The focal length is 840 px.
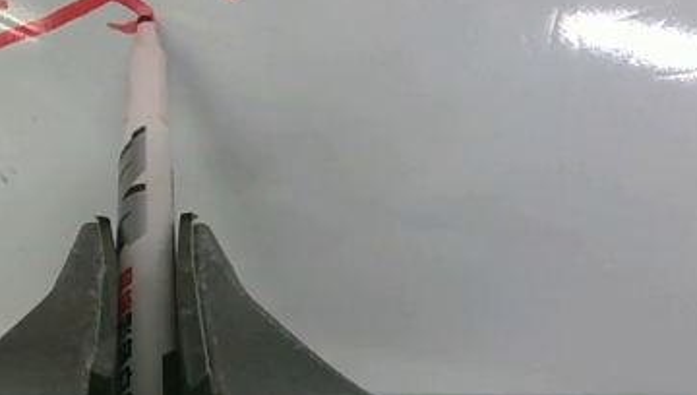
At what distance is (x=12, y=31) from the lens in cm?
17.5

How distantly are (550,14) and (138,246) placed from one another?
0.296 feet

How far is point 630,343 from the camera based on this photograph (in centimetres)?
20.0

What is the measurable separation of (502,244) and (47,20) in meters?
0.110

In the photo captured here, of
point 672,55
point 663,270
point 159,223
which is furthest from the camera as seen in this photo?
point 663,270

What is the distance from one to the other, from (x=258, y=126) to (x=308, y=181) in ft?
0.055

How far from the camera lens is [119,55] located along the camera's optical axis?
176 millimetres

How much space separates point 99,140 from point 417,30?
0.075 m

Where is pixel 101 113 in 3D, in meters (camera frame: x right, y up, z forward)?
(-0.056, 0.019, 0.183)

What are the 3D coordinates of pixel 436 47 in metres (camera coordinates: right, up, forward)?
(0.016, 0.029, 0.169)

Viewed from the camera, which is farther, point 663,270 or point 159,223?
point 663,270

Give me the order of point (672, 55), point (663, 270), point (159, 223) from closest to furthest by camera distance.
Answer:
point (159, 223) → point (672, 55) → point (663, 270)

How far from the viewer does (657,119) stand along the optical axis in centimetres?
17.3

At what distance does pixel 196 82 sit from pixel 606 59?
0.080 meters

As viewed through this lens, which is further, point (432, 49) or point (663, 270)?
point (663, 270)

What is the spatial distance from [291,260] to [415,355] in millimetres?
37

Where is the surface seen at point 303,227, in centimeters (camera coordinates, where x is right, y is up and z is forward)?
(-1.1, -0.7, 19.4)

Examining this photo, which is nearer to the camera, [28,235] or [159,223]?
[159,223]

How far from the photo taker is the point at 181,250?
121mm

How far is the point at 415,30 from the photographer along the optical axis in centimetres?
16.8

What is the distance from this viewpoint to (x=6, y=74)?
180mm

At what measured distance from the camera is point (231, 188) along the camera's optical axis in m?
0.191

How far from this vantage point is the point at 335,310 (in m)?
0.205
